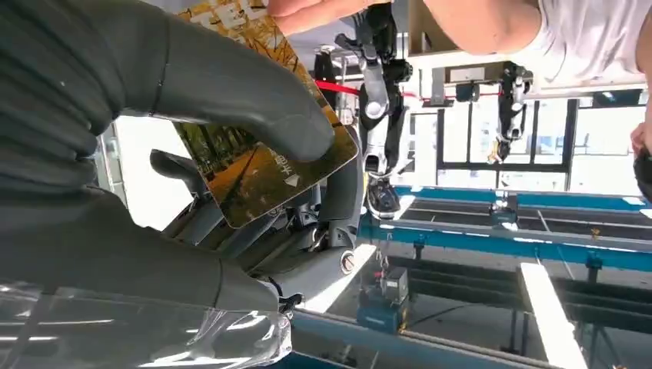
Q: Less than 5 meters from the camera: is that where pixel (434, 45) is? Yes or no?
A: yes
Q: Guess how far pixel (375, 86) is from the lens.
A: 1.63 meters
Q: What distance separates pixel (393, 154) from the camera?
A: 1.80 meters
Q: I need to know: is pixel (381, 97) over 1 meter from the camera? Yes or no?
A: yes
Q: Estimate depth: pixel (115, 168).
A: 2.87 meters
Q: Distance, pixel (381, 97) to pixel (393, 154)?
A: 0.32 meters
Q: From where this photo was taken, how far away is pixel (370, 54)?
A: 1.63 meters
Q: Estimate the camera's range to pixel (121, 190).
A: 2.90 meters
